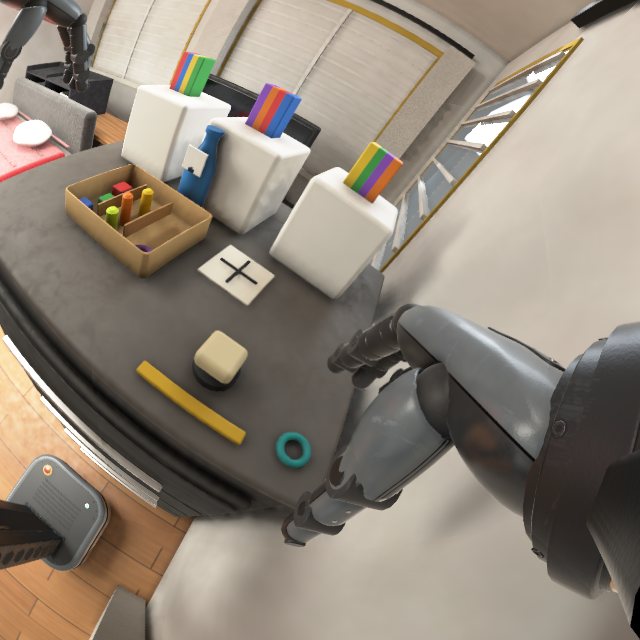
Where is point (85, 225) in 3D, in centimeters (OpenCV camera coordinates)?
(-35.9, -14.5, 33.1)

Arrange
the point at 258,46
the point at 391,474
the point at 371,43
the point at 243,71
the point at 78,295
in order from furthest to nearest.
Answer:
the point at 243,71 > the point at 258,46 > the point at 371,43 > the point at 78,295 > the point at 391,474

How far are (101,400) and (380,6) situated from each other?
2675 mm

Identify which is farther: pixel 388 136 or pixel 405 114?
pixel 388 136

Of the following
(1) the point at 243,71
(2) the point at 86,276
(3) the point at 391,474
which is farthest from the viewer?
(1) the point at 243,71

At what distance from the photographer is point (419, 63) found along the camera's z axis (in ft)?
4.763

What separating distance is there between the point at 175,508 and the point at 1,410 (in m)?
1.274

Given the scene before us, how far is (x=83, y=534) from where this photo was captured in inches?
26.92

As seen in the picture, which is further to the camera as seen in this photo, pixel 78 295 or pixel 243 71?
pixel 243 71

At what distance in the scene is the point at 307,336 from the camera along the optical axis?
0.464 m

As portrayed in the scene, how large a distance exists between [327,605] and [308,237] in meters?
0.518

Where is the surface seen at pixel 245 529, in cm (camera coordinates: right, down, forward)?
(-16.5, 46.3, 51.9)

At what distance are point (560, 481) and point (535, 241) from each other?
1.135 feet

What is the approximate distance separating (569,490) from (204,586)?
802 millimetres

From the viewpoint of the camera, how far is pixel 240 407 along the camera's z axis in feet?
1.088

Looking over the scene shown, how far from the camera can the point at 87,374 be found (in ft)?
1.022

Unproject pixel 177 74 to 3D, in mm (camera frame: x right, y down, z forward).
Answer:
(-293, -505, 402)

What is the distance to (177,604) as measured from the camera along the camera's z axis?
48.7cm

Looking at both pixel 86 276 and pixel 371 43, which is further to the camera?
pixel 371 43

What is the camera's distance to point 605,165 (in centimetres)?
18.7

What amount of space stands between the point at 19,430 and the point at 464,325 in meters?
1.897

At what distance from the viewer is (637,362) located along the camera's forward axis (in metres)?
0.028

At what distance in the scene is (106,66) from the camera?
1848 millimetres
